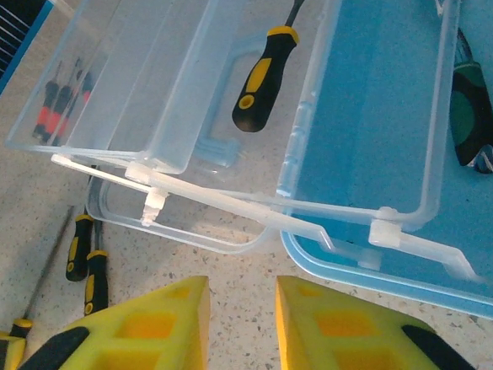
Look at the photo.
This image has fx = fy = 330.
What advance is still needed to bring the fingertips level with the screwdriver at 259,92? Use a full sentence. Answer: The gripper's remaining advance to be level with the screwdriver at 259,92 is 94mm.
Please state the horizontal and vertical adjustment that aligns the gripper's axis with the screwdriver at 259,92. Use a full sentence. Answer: The alignment correction needed for the screwdriver at 259,92 in the gripper's own frame is 9mm to the right and 35mm up.
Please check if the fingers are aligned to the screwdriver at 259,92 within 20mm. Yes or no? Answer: No
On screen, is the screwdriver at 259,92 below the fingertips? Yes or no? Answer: No.
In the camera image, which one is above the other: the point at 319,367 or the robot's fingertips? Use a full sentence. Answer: In the camera image, the robot's fingertips are above the point at 319,367.
